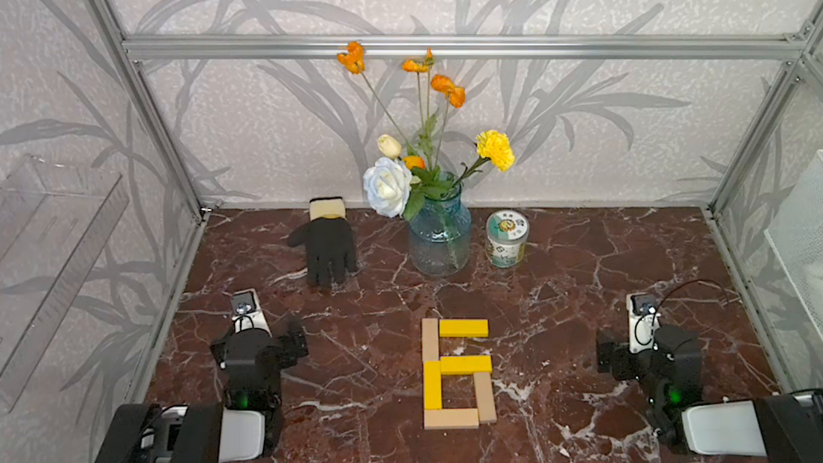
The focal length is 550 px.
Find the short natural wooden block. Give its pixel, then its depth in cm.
(429, 326), 102.5 cm
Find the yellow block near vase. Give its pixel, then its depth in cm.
(446, 329), 103.1 cm
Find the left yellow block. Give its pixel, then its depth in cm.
(433, 371), 96.8 cm
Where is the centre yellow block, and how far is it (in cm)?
(452, 364), 97.8 cm
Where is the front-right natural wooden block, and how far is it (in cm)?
(484, 403), 92.8 cm
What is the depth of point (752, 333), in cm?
103.9
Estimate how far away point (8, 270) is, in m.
0.74
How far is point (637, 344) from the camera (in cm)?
83.8
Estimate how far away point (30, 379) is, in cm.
61.5
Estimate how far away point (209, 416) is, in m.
0.50
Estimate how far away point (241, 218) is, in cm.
122.2
